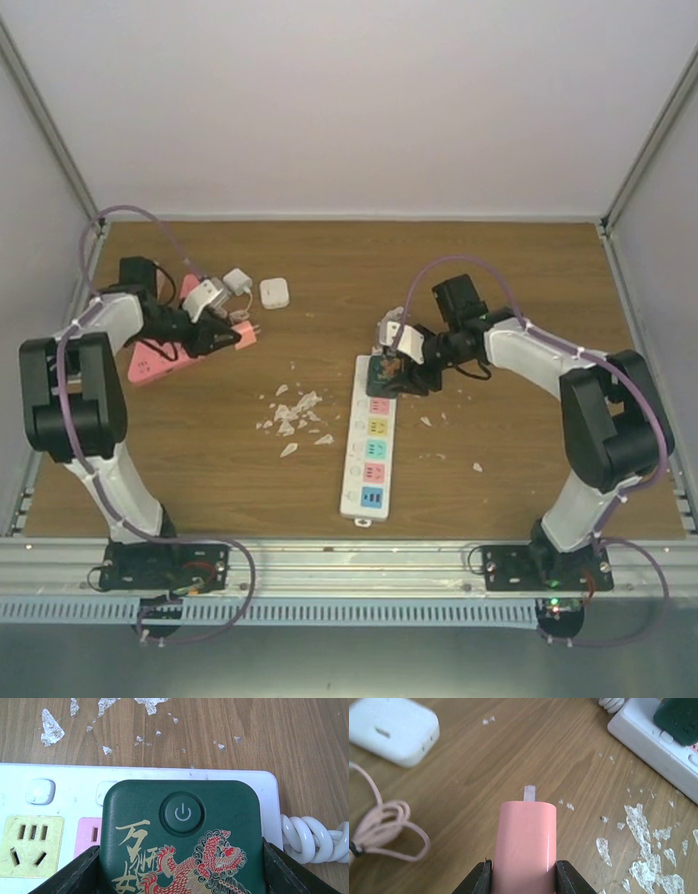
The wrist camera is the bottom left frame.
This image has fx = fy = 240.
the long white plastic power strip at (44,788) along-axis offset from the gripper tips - 0.05 m
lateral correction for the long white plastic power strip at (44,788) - left by 0.08 m
